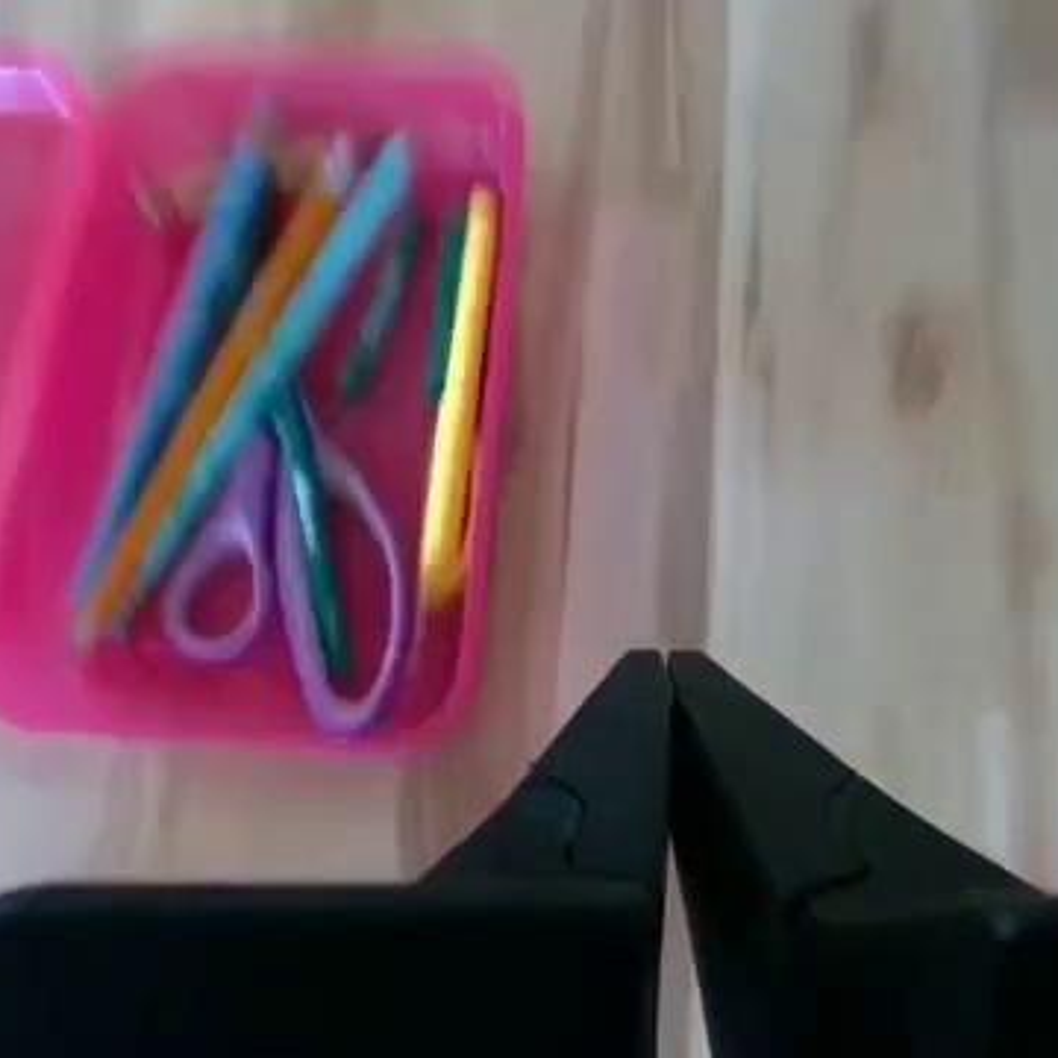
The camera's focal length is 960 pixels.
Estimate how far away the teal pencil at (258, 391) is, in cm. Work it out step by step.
Actual size: about 19.0 cm
Edges: (119, 618), (410, 145)
Apparent size = sqrt((410 - 119)^2 + (618 - 145)^2) = 555 px
Depth = focal length * actual size / apparent size = 960 * 19.0 / 555 = 32.9 cm
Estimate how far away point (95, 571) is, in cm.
30.0
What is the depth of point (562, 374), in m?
0.317
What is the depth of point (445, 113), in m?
0.342
